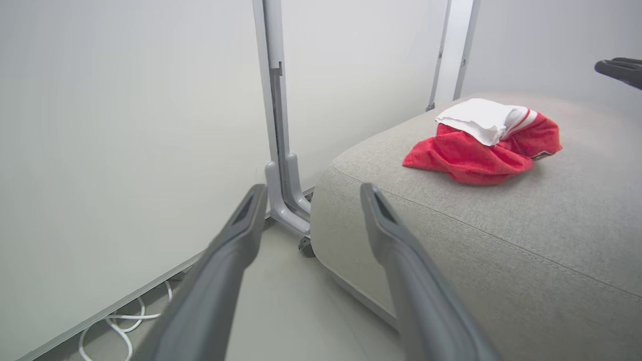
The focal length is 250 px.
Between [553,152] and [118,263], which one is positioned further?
[118,263]

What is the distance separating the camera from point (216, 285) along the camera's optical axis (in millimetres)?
63

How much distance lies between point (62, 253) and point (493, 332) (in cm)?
68.9

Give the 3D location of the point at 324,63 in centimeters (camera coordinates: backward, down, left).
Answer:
(-73.6, -32.9, -0.8)

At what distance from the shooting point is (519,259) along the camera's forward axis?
0.894 feet

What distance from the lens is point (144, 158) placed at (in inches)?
18.41

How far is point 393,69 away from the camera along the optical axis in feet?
3.406

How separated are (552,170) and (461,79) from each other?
3.544ft

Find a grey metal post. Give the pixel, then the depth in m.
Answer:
(276, 100), 0.660 m

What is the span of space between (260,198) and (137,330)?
67.3 centimetres

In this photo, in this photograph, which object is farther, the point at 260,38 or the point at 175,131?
the point at 260,38

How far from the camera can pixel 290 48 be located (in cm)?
63.3

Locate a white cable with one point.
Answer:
[120, 326]

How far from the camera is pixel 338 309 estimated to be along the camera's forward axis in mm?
567

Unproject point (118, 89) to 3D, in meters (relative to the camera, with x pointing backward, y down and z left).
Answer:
(-0.406, -0.142, 0.347)

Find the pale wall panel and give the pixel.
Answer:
[126, 125]

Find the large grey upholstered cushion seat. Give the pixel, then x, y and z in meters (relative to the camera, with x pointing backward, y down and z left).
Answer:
(501, 250), at (-0.284, 0.092, -0.213)

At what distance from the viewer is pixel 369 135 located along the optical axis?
107.1 cm

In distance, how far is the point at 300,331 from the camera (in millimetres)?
525

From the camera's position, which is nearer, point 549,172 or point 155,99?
point 549,172

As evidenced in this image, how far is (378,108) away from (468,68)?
0.572 metres
